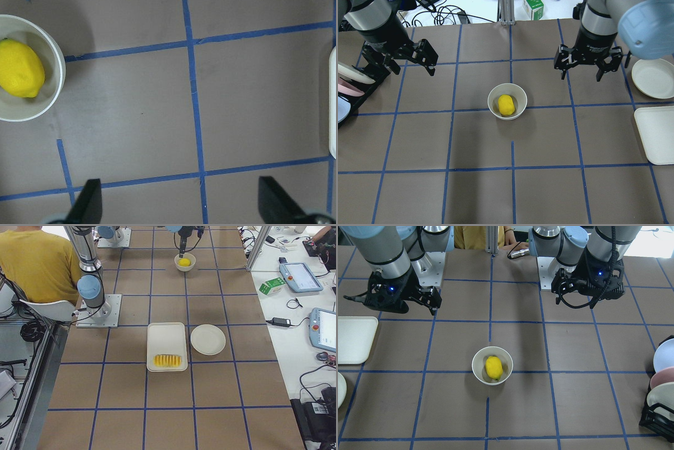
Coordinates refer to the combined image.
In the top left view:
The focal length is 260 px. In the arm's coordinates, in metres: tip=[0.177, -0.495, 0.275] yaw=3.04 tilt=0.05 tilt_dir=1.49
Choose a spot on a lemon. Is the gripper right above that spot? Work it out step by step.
Lemon: at (18, 68)
Going straight down, the gripper lands at: (166, 96)
Gap right in the picture ≈ -0.212 m
Gap up in the picture ≈ 0.060 m
Picture right, in the arm's axes = (cos(yaw), sin(yaw)) = (cos(3.04), sin(3.04)) = (-0.995, 0.101)
Picture up, in the arm's axes = (-sin(yaw), cos(yaw)) = (-0.101, -0.995)
Move = gap right * picture right + gap up * picture up = -0.212 * (-0.995, 0.101) + 0.060 * (-0.101, -0.995) = (0.205, -0.081) m
Goal = tip + move = (0.177, -0.495) + (0.205, -0.081) = (0.382, -0.576) m
Distance to move = sqrt(0.205^2 + (-0.081)^2) = 0.220 m
Lined up (within 0.02 m)? 0.220 >= 0.02, so no
